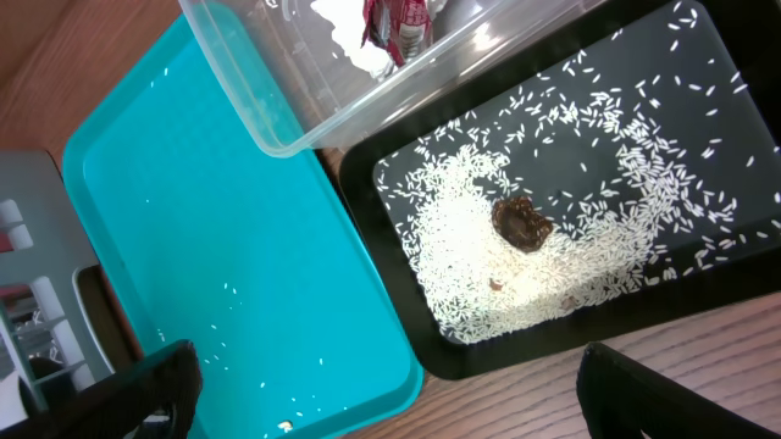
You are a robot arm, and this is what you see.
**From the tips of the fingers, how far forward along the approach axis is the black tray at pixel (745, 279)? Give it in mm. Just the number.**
129

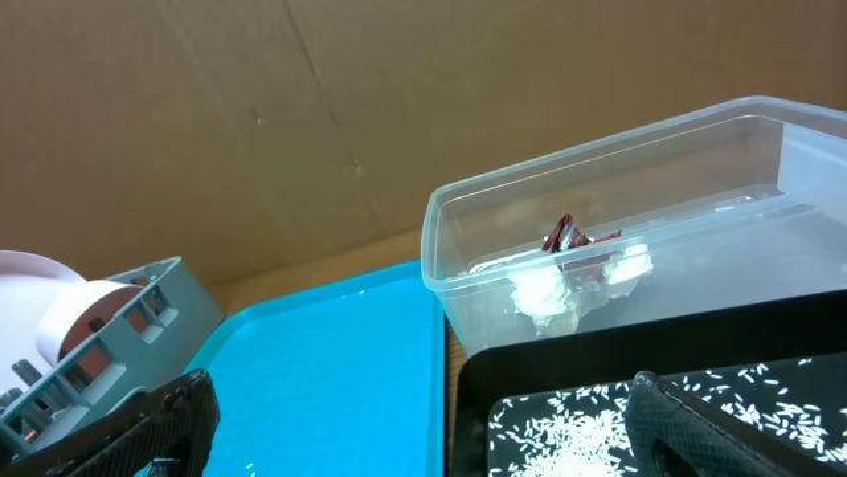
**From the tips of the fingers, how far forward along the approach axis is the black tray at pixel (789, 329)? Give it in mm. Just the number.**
143

